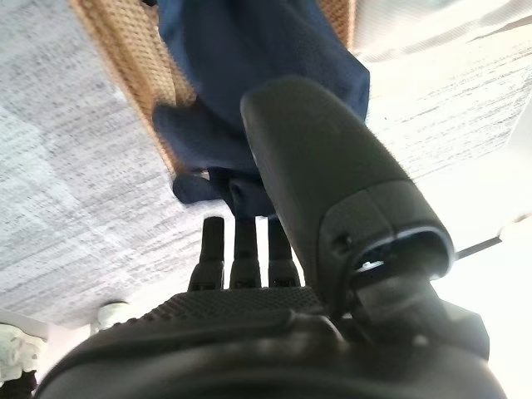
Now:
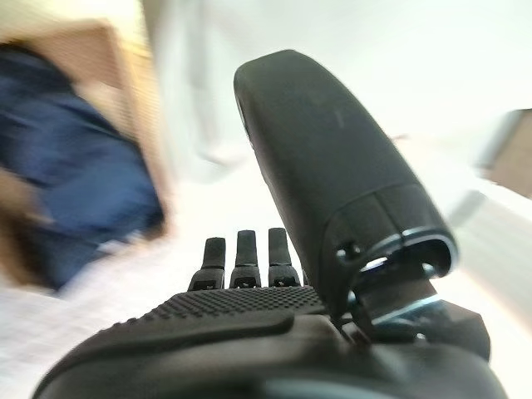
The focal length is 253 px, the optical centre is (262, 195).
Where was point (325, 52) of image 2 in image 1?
out of view
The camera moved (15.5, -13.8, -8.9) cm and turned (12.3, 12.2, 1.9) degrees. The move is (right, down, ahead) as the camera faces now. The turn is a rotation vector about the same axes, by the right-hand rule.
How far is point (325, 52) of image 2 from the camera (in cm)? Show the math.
Same point in image 1: out of view, so can't triangulate
Depth: about 30.6 cm
